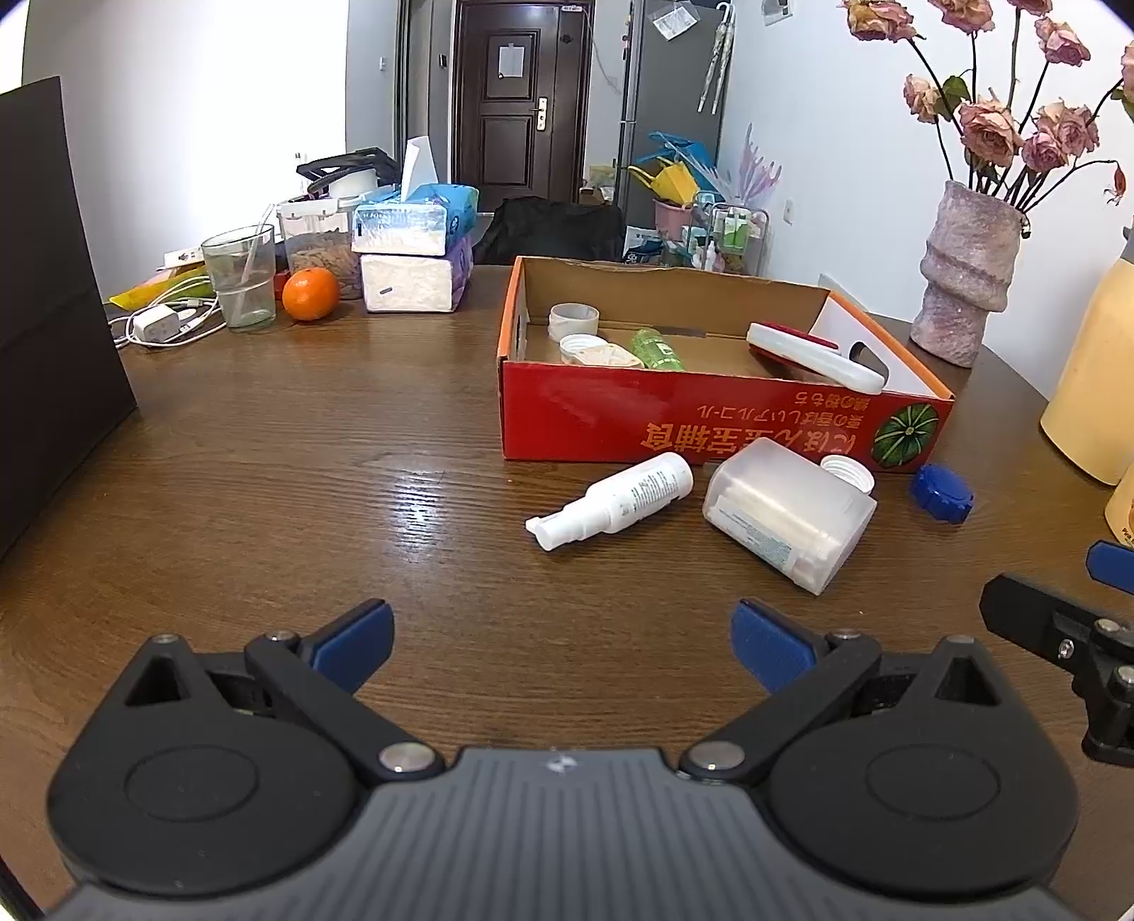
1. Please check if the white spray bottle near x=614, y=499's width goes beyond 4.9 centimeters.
No
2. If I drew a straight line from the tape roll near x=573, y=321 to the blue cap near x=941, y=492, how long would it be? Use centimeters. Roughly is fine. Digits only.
34
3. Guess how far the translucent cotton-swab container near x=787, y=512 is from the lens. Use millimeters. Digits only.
256
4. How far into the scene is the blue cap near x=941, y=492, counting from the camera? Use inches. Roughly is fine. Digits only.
12
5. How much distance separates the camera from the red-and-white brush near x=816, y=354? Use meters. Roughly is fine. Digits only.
0.34
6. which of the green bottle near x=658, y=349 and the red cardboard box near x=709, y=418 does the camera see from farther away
green bottle
